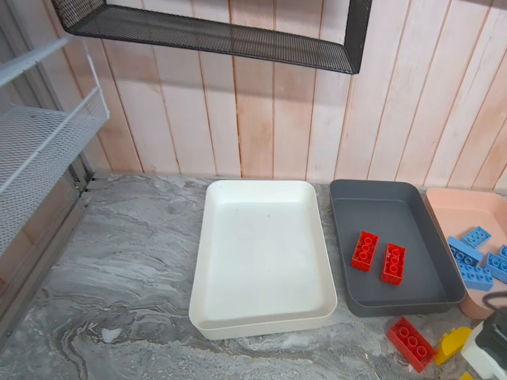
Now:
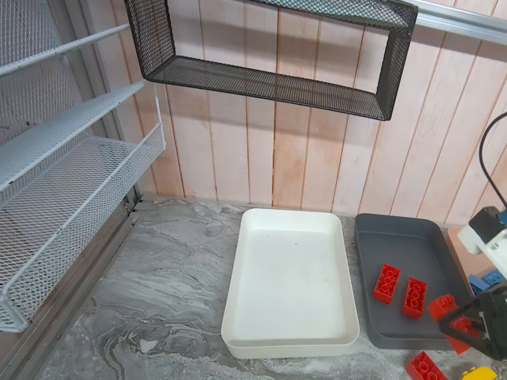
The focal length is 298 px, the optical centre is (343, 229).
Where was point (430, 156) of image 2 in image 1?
[406, 114]
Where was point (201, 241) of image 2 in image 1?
[164, 219]
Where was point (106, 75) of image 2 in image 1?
[27, 31]
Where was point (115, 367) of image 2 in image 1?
[75, 360]
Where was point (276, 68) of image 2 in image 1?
[230, 17]
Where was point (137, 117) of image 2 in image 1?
[74, 83]
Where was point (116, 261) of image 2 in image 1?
[69, 247]
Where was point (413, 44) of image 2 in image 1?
out of view
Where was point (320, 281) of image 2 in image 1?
[295, 253]
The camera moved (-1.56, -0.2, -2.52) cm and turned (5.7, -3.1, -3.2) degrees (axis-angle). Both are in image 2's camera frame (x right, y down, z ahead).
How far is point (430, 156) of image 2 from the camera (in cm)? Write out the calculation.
Same point in image 1: (406, 114)
Lens distortion: small, but non-square pixels can throw off triangulation
Estimated depth ≈ 64.7 cm
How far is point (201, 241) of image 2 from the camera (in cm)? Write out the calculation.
Same point in image 1: (164, 219)
Lens distortion: small
Corrected for the turn = (164, 219) rotated by (-5.7, 3.1, 3.2) degrees = (185, 239)
Shift in x = 185 − 201 = -16 px
Pixels from centre = 185 − 343 = -158 px
Depth = (focal length × move right − pixels from centre × move ahead) ÷ shift = (298 × (-1.56) − (-158) × (-2.52)) ÷ (-16) = (-464.88 − 398.16) ÷ (-16) = -863.04 ÷ (-16) = 53.9 cm
